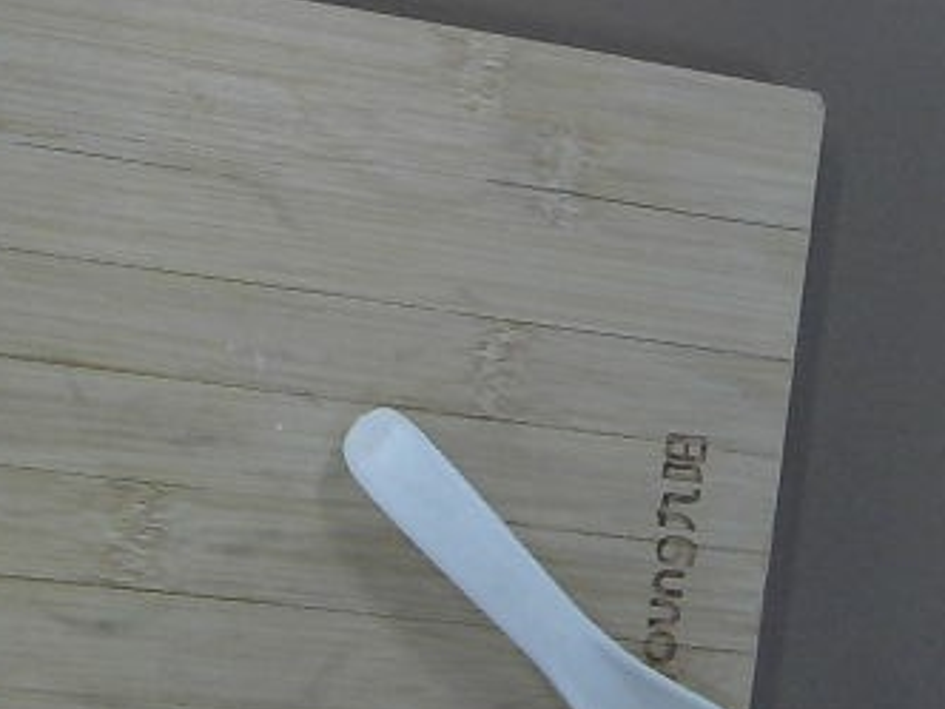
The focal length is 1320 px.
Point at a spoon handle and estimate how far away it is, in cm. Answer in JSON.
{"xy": [402, 471], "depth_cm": 28.4}
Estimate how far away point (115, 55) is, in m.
0.292
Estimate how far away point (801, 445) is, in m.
0.323
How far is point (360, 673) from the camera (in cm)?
29.2
